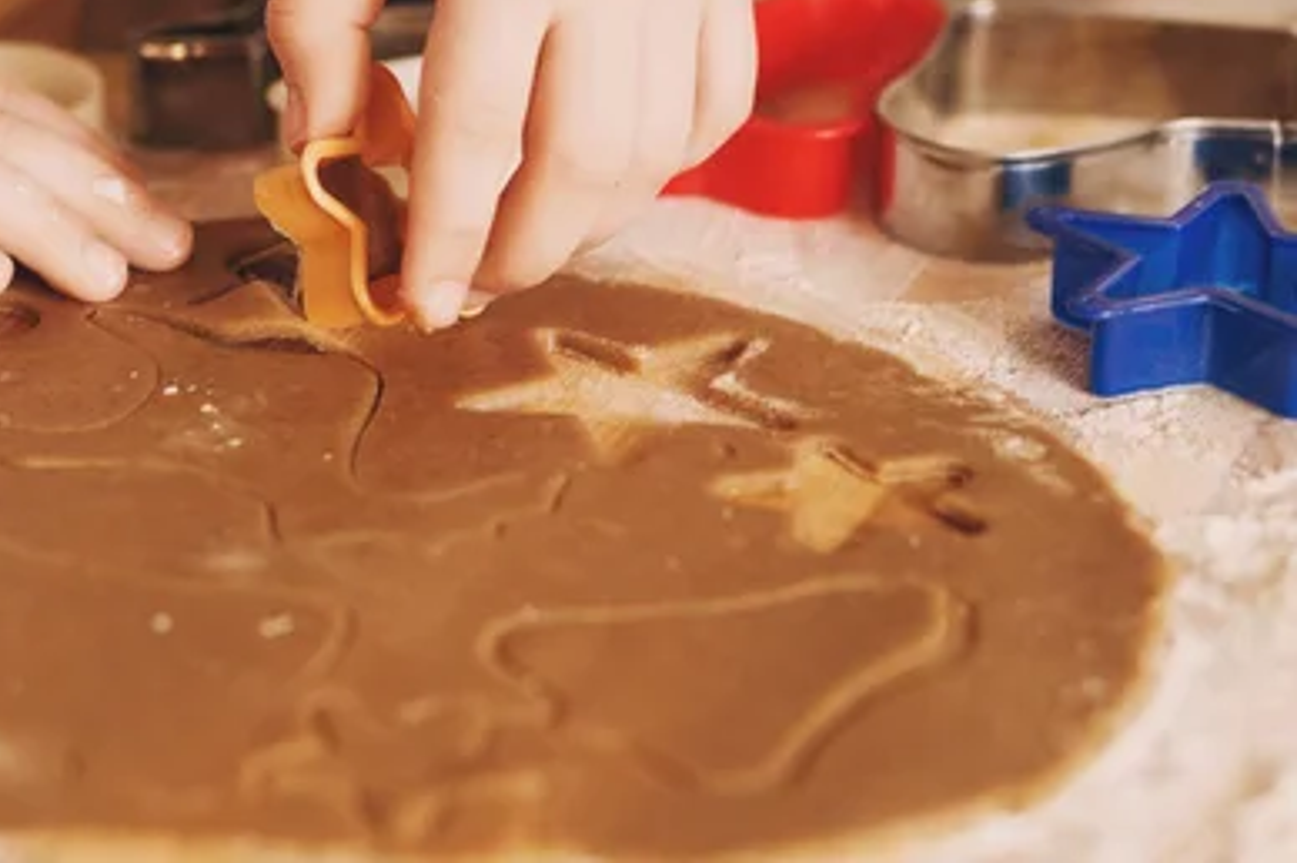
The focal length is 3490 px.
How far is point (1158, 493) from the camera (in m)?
0.541
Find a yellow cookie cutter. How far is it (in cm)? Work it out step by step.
Pixel: (335, 219)
Endpoints: (322, 326), (372, 68)
Span in the image = sqrt((372 - 322)^2 + (326 - 68)^2) = 263 px
Real span ≈ 4.3 cm
Distance = focal length * real span / span in the image = 3490 * 4.3 / 263 = 57.1 cm
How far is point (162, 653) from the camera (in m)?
0.507
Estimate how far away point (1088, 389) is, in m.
0.568
